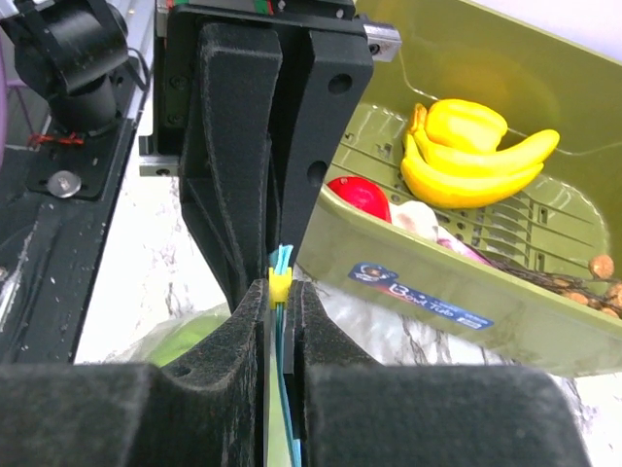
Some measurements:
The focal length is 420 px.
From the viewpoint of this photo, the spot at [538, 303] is 268mm away.
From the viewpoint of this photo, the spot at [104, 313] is 366mm away.
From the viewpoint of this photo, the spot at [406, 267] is 301mm away.
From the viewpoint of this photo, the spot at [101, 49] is 352mm away.
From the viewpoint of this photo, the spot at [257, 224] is 149mm away.
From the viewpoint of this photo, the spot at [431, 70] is 456mm away.
